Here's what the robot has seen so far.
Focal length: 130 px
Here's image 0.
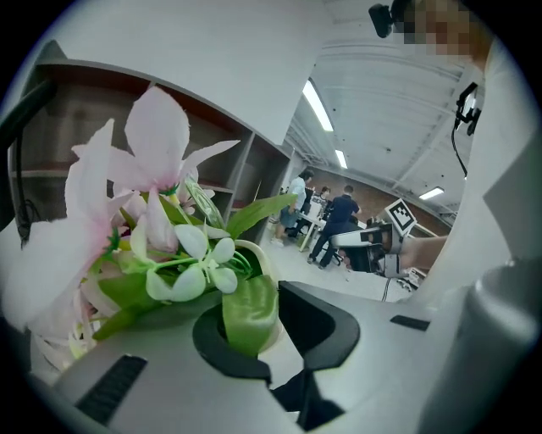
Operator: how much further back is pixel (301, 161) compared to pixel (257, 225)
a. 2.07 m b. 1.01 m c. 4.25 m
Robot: c
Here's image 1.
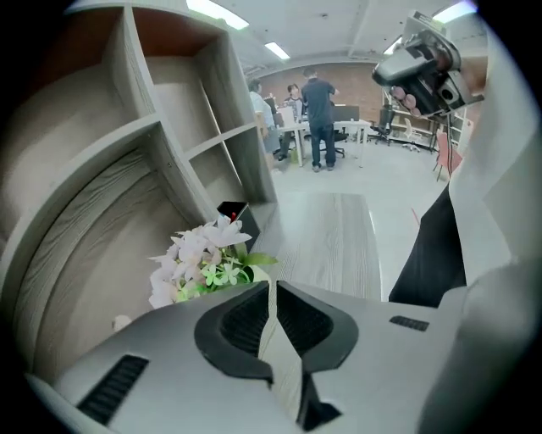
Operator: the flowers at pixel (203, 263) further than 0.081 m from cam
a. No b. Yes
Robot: b
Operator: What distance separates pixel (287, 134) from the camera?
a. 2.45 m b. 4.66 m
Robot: a
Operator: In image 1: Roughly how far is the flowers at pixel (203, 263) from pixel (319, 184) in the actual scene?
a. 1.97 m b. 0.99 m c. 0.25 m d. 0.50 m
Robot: a
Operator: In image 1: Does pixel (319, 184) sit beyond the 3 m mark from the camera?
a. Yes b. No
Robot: b
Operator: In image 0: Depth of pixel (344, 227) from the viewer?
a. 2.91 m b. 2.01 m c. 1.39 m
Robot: b
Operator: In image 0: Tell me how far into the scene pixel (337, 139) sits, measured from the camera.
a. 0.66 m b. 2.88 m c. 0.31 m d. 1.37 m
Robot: b
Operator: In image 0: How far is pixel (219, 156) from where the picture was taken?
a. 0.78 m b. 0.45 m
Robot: b
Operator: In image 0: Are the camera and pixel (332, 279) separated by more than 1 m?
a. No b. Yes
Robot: b
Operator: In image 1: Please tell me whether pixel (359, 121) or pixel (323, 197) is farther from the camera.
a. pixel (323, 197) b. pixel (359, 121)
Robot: b
